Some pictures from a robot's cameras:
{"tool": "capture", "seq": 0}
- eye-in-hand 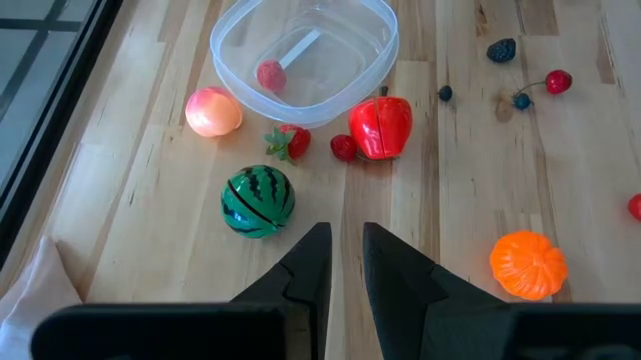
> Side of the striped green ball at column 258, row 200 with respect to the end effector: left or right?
Left.
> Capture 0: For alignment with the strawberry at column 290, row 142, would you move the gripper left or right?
Left.
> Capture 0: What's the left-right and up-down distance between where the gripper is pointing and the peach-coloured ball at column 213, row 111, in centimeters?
11.5 centimetres to the left / 1.4 centimetres up.
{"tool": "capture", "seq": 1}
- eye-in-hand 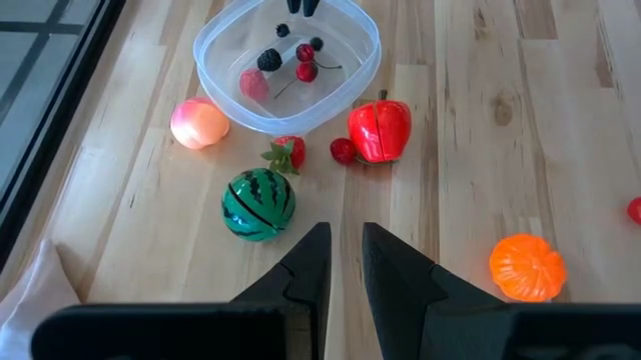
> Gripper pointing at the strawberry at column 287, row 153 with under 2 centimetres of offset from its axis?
No.
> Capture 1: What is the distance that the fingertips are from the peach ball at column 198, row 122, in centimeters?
24.6 centimetres.
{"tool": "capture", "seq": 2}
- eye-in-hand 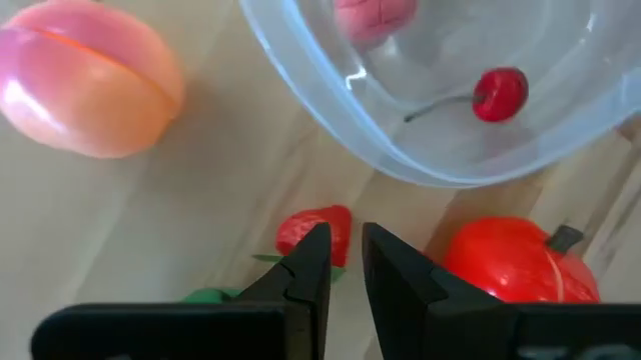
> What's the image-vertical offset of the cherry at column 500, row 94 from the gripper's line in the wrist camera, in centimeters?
4.3 centimetres up.
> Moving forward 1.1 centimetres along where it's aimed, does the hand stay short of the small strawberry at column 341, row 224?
Yes.
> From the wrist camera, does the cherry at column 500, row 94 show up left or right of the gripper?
Right.
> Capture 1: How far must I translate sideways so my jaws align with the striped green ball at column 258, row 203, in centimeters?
6.0 centimetres to the left.
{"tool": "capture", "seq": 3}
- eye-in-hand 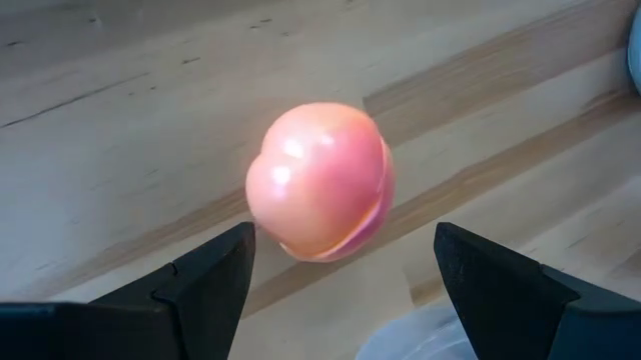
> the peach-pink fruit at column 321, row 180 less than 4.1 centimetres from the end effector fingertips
Yes.
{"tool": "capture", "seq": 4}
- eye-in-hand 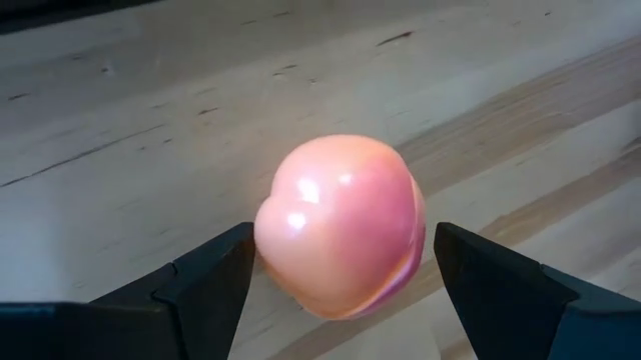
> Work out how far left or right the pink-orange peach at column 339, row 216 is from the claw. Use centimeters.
0.6 centimetres to the left.
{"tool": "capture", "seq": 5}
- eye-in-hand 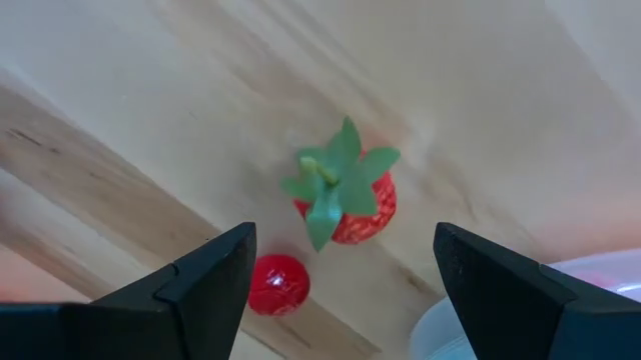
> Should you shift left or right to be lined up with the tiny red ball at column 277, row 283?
Left.
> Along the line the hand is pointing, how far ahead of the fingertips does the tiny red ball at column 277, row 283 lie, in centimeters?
1.0 centimetres.
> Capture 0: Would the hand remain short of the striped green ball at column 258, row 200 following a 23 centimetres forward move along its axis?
No.
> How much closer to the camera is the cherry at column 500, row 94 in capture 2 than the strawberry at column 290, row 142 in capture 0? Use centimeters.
16.0 centimetres.
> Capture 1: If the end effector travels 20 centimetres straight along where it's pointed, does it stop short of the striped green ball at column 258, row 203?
No.
